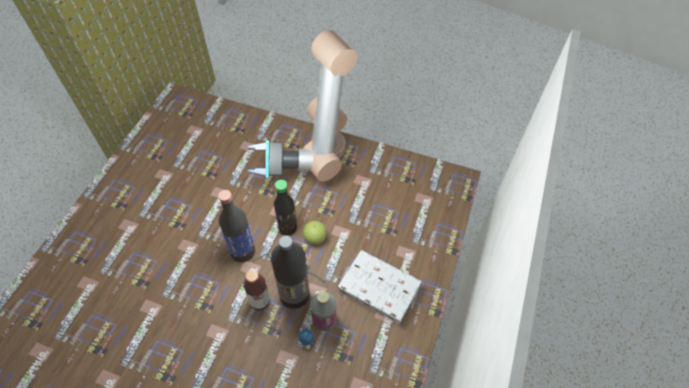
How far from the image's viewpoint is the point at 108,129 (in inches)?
88.58

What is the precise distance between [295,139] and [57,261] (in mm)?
833

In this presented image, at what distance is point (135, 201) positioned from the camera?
5.379 ft

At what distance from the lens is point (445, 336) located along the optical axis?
6.774 feet

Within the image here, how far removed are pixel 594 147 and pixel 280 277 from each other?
80.48 inches

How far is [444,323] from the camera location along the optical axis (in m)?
2.104

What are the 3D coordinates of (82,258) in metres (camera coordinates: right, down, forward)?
(-0.781, 0.192, 1.523)

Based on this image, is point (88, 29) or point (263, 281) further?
point (88, 29)

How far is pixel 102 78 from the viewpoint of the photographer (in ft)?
6.613

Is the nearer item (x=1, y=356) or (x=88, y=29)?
(x=1, y=356)

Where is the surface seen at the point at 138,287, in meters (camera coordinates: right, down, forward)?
(-0.595, 0.270, 1.473)

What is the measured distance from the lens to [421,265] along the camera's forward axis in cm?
152.4

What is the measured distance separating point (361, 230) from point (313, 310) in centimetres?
35.3

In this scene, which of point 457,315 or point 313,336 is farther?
point 457,315

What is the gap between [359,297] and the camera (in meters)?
1.430

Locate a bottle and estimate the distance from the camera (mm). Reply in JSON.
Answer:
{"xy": [290, 273], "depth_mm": 1255}

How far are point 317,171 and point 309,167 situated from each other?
34 millimetres

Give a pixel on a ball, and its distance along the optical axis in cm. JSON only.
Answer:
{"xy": [306, 337], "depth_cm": 135.4}

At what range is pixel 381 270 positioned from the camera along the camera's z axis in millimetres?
1479
